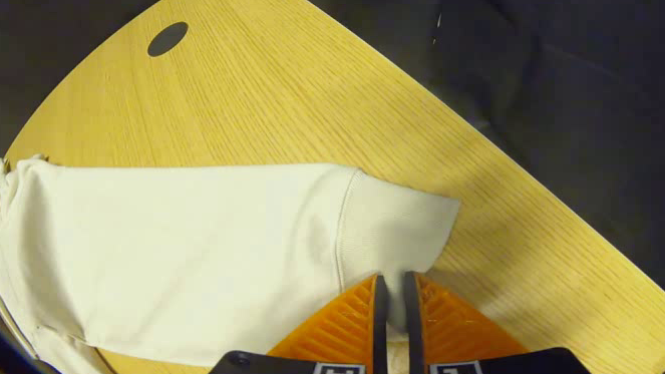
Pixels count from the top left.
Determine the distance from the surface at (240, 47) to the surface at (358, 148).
Around 14.9 cm, point to point.
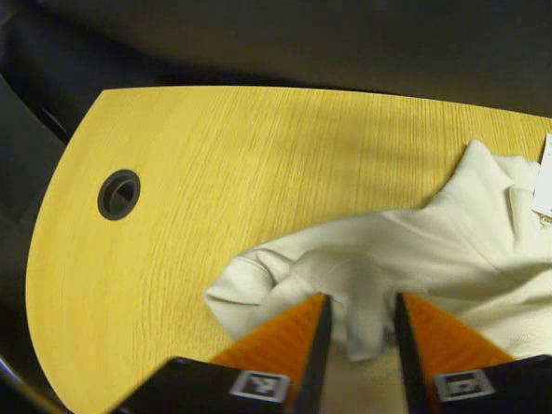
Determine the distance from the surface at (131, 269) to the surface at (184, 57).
Around 24.0 cm, point to point.
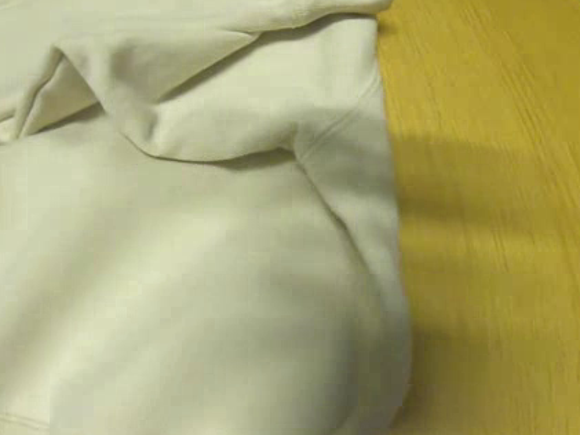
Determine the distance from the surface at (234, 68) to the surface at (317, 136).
Around 7.3 cm, point to point.
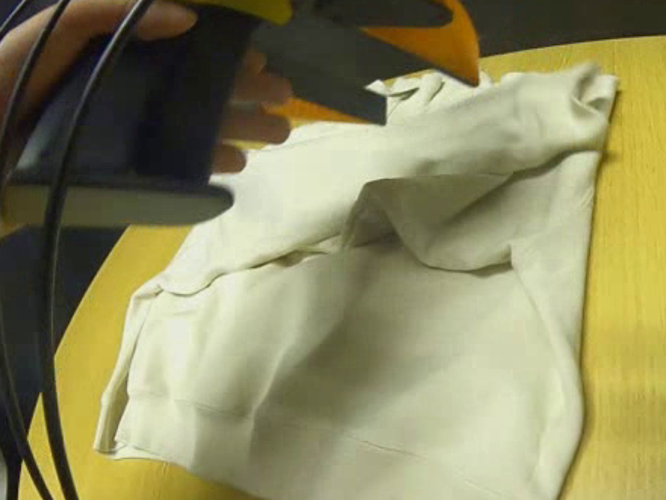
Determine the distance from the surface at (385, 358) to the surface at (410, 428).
Around 5.3 cm, point to point.
